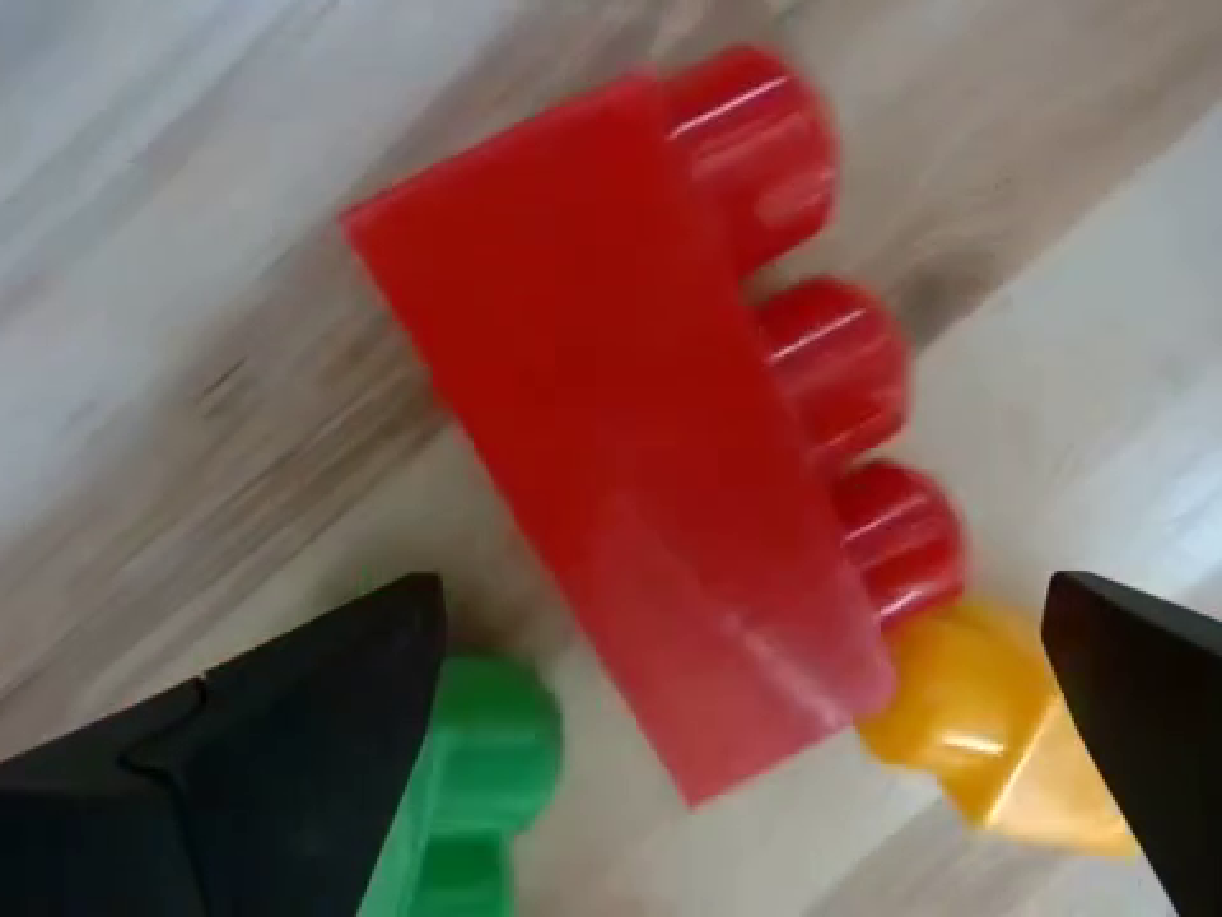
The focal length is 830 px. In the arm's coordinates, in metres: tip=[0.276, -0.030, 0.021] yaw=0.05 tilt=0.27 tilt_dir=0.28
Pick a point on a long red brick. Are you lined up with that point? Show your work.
Long red brick: pixel (678, 485)
Going straight down, the gripper lands at: (752, 601)
Offset right in the picture ~ -0.010 m
Offset up in the picture ~ 0.018 m
Picture right, in the arm's axes = (cos(yaw), sin(yaw)) = (cos(0.05), sin(0.05)) = (0.999, 0.050)
Picture up, in the arm's axes = (-sin(yaw), cos(yaw)) = (-0.050, 0.999)
Move = offset right * picture right + offset up * picture up = -0.010 * (0.999, 0.050) + 0.018 * (-0.050, 0.999) = (-0.011, 0.017) m
Target = tip + move = (0.276, -0.030) + (-0.011, 0.017) = (0.265, -0.013) m
Distance to move = sqrt((-0.011)**2 + 0.017**2) = 0.02025 m
Lined up (within 0.02 m)? 0.02025 >= 0.02, so no
